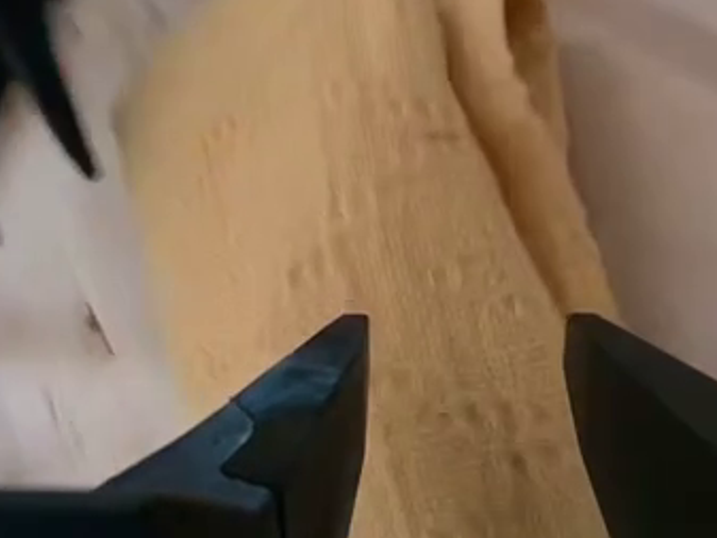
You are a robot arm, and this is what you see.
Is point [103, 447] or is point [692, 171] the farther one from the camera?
point [103, 447]
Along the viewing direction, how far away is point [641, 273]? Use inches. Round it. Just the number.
6
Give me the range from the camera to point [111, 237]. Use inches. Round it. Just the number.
13
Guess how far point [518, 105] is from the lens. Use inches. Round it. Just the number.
6
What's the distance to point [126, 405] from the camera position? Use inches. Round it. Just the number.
12
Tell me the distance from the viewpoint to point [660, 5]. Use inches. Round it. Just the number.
7
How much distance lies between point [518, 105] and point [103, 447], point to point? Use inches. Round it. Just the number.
10
